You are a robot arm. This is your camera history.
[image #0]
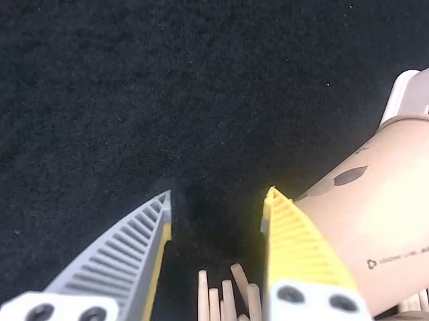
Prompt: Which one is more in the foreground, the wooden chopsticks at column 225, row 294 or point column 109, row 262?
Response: Point column 109, row 262

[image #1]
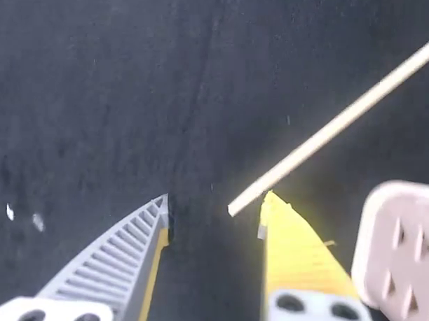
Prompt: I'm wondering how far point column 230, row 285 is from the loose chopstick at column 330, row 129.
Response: 9.8 cm

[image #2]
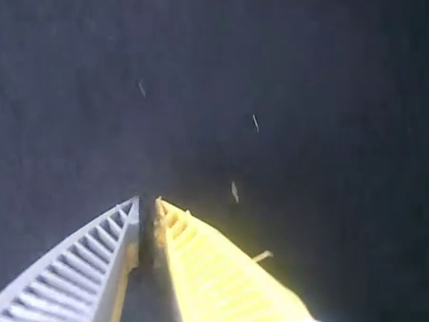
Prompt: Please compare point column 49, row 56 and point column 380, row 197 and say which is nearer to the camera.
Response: Point column 380, row 197

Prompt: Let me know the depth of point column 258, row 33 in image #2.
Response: 15.7 cm

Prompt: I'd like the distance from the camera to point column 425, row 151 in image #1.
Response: 17.0 cm

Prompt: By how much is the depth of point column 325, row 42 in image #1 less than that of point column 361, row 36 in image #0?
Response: 3.1 cm

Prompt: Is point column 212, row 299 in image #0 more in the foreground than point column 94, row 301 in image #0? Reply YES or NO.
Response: NO

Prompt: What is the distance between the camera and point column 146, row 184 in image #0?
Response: 14.5 cm

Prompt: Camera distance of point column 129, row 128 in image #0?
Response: 14.6 cm

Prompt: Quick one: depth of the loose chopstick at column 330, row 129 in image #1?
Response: 16.6 cm

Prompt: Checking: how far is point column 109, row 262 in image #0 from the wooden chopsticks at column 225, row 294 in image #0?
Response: 7.6 cm

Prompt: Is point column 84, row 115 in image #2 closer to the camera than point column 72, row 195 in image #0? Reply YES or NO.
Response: NO

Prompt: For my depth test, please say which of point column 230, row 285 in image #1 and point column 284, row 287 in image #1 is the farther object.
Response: Point column 230, row 285 in image #1

